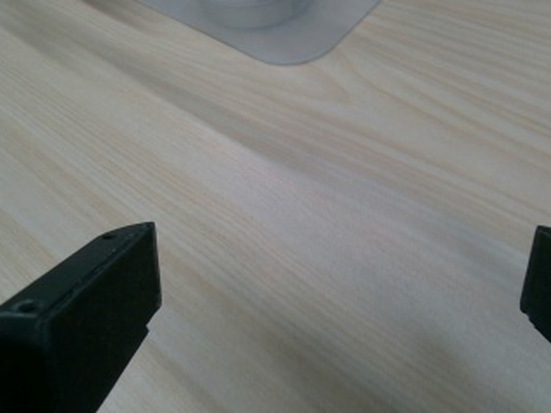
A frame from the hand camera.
Input: From this vantage point, how far off is the box at column 266, row 21?
Output: 0.210m
Input: the camera and the point at column 333, row 264 less than 0.069m apart? (Y/N)
Output: N
Input: How much depth separates the point at column 541, row 377 from the point at column 513, row 121?
Output: 0.046m
